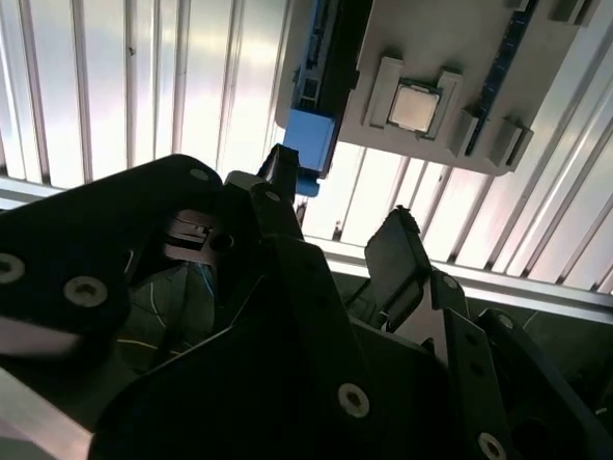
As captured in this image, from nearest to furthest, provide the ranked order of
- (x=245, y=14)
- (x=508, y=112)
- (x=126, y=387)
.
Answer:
(x=126, y=387) < (x=245, y=14) < (x=508, y=112)

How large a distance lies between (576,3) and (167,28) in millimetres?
293

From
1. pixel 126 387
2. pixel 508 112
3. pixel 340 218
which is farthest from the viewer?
pixel 340 218

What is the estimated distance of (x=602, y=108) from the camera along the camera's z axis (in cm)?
33.1

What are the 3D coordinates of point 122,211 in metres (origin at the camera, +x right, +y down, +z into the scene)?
(-0.037, -0.004, 0.083)

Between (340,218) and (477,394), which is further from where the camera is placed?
(340,218)

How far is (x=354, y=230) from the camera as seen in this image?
0.401 m

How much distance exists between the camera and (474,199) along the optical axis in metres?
0.379

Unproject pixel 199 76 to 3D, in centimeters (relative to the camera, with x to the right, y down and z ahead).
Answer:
(-8.7, -12.5, 33.2)

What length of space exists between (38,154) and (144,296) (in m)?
1.229

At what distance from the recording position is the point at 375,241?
154 millimetres

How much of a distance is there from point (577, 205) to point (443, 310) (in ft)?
1.166

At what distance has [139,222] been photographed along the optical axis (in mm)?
82

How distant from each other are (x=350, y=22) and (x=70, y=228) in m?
0.141

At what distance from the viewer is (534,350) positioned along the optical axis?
0.339ft

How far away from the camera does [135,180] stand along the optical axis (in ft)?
0.298

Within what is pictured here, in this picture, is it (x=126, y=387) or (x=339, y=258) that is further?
(x=339, y=258)

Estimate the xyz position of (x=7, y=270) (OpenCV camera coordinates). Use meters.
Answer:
(-0.045, 0.006, 0.062)

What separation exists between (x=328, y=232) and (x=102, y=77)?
23.8cm

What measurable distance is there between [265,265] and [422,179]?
0.307 metres

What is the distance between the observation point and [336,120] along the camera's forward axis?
7.42 inches

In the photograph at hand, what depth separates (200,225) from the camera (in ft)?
0.330

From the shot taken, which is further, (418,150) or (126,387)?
(418,150)
